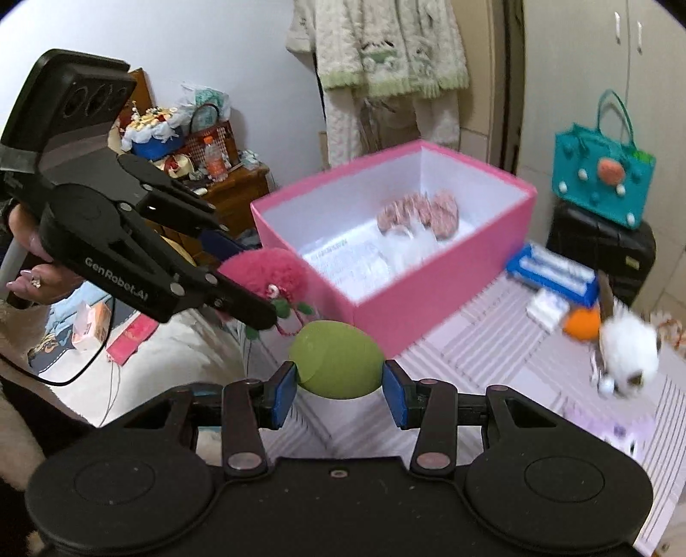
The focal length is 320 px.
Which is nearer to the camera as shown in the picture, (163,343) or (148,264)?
(148,264)

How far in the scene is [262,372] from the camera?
32.1 centimetres

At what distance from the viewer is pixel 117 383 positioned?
56.9cm

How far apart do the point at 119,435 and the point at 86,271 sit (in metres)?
0.08

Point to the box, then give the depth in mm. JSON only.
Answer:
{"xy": [429, 296], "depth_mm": 278}

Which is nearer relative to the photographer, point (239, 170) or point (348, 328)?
point (348, 328)

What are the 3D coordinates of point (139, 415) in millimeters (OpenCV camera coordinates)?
(-58, 35, 76)

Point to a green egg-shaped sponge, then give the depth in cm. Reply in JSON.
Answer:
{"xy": [337, 360], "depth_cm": 14.5}

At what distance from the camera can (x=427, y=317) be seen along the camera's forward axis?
300 mm

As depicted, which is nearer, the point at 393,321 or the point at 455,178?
the point at 393,321

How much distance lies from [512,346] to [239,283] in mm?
274

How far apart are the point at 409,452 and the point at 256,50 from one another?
1524 mm

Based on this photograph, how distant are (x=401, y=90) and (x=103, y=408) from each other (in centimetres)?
117.7

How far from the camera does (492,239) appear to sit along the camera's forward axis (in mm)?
295

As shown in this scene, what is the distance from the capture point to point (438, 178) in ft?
1.44

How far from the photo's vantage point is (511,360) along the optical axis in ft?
0.94

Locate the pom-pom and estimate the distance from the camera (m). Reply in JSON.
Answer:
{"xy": [266, 270], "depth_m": 0.179}

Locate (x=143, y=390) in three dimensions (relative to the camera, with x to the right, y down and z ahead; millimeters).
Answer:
(-410, 196, 563)

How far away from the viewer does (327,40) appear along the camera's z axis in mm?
694

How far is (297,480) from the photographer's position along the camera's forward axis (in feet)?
0.18
